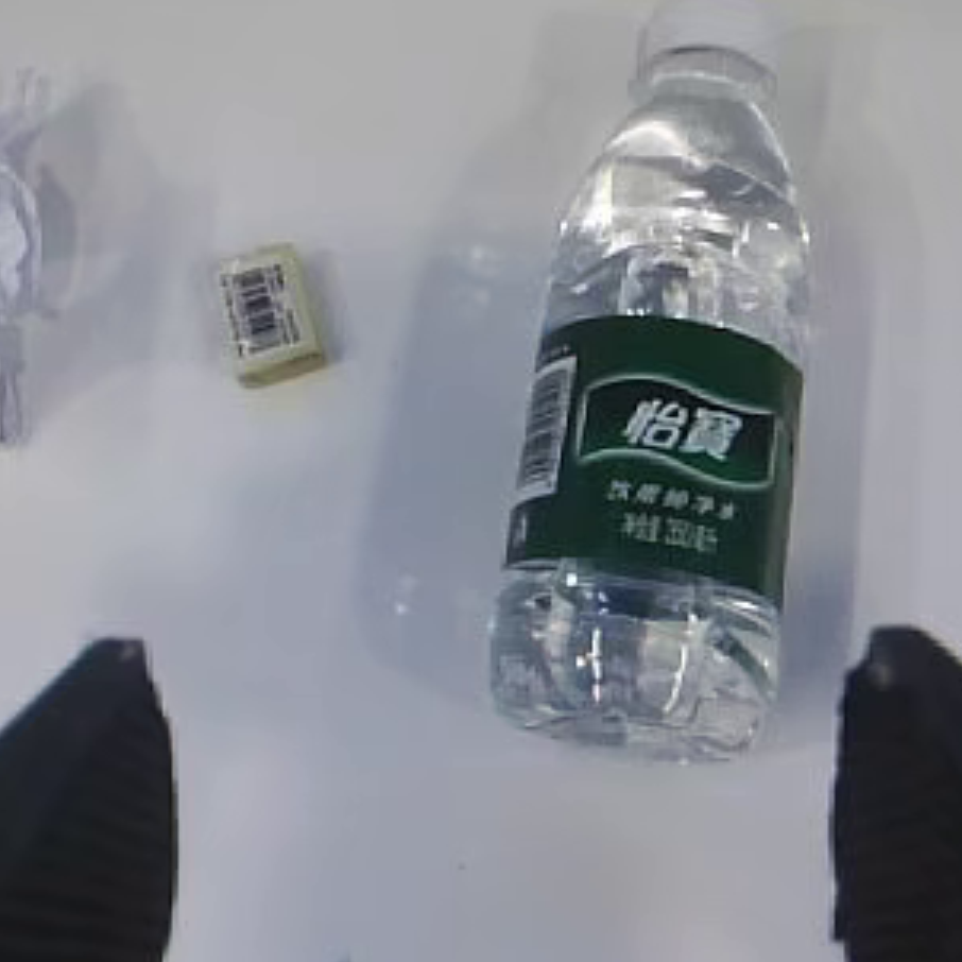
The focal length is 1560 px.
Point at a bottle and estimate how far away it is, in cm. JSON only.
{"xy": [638, 641], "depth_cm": 30.5}
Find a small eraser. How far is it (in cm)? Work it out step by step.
Pixel: (262, 285)
Edges: (250, 251), (284, 378)
Size in pixels = √((284 − 250)² + (378 − 251)²) = 131 px
Actual size ≈ 3.4 cm
Distance from the camera = focal length × actual size ÷ size in pixels = 1560 × 3.4 ÷ 131 = 40.5 cm
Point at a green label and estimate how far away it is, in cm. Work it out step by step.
Pixel: (660, 450)
Edges: (527, 432), (792, 470)
Size in pixels = √((792 − 527)² + (470 − 432)²) = 268 px
Actual size ≈ 5.6 cm
Distance from the camera = focal length × actual size ÷ size in pixels = 1560 × 5.6 ÷ 268 = 32.6 cm
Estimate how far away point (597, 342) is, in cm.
32.9
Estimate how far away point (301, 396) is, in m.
0.39
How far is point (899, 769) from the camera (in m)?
0.10
